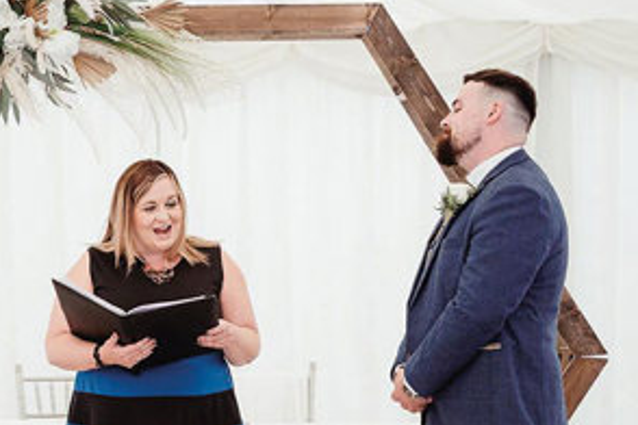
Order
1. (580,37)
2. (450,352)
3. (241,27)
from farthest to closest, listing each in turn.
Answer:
(580,37)
(241,27)
(450,352)

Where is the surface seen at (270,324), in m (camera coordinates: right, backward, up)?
(-0.23, -7.24, -0.52)

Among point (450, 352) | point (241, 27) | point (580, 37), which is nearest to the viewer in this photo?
point (450, 352)

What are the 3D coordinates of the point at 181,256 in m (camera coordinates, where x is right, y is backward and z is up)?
(-0.39, -4.34, -0.12)

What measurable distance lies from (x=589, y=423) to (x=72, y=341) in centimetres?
358

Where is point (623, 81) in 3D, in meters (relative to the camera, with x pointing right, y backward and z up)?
(1.39, -7.31, 0.60)

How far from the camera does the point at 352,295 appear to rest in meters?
7.26

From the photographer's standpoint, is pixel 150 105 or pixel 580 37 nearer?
pixel 150 105

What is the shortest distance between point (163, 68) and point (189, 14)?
28 centimetres

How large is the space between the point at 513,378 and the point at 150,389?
103 centimetres

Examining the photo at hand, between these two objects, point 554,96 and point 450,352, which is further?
point 554,96

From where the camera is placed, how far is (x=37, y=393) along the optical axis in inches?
247

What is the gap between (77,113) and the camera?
13.7ft

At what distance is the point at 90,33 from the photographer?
14.1ft

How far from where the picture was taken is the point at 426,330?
396cm

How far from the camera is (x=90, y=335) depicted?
422 centimetres

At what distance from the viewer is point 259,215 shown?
7.31m

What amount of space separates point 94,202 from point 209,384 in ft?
10.6

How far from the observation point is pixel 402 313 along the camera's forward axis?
23.8 ft

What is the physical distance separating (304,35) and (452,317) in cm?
131

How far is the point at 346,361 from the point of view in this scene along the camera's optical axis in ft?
23.8

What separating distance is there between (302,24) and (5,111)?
0.99 m

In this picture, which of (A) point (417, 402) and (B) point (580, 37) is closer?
(A) point (417, 402)
